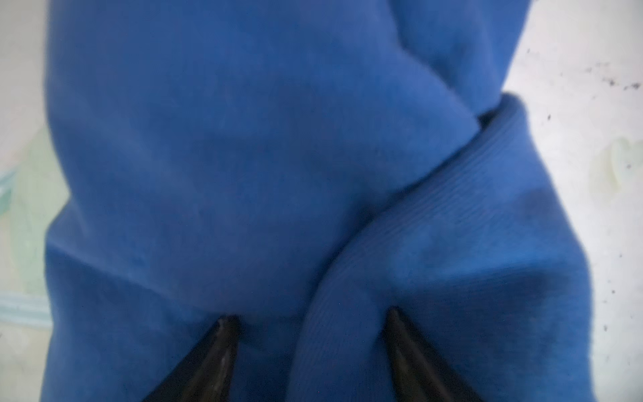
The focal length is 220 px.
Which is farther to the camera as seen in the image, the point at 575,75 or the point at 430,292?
the point at 575,75

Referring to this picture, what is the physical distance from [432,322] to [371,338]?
0.079 feet

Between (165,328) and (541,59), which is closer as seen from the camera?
(165,328)

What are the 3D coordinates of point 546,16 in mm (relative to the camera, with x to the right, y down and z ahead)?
(142, -100, 137)

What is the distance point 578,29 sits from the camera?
141 millimetres

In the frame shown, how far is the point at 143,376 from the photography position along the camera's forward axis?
0.09 m

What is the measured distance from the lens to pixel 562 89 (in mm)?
146

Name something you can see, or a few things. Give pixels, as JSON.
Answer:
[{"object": "blue fabric", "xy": [243, 156]}]

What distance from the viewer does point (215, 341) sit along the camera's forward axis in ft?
0.24

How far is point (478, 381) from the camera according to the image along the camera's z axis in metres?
0.08

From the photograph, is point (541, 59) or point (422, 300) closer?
point (422, 300)

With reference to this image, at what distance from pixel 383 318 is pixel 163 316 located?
0.09 meters

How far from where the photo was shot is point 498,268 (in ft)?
0.29

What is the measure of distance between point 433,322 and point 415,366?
0.02m

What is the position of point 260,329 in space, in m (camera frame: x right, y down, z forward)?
(-0.022, 0.053, 0.094)

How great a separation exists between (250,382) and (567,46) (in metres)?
0.25

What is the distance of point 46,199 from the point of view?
117 mm

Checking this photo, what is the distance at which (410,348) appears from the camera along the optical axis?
2.92 inches
